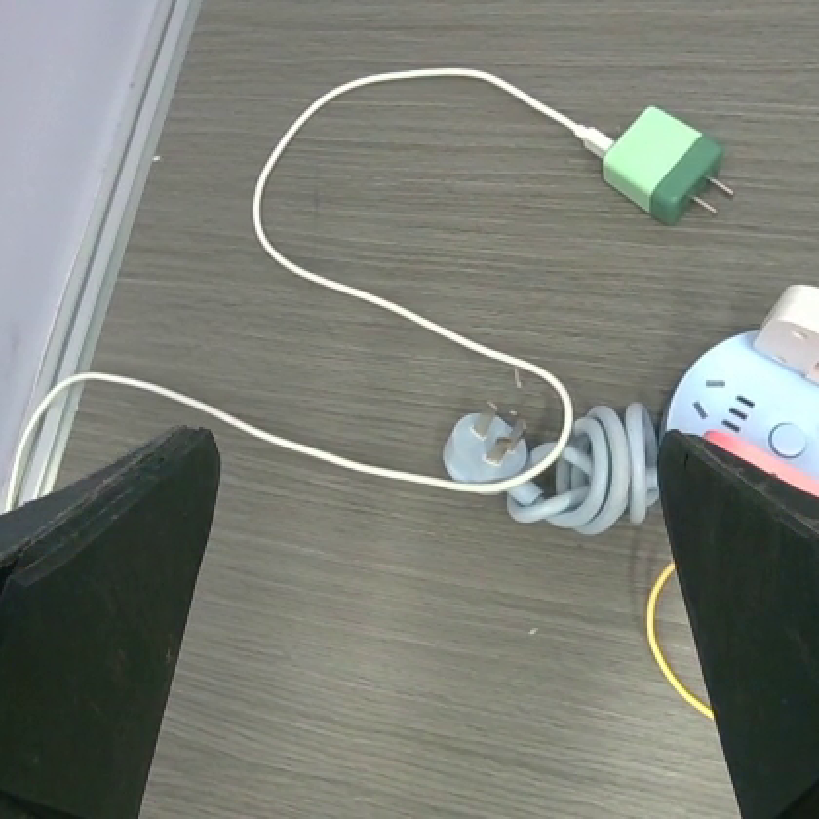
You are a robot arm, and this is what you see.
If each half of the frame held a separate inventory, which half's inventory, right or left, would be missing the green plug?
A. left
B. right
A
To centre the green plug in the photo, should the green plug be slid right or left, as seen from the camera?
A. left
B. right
A
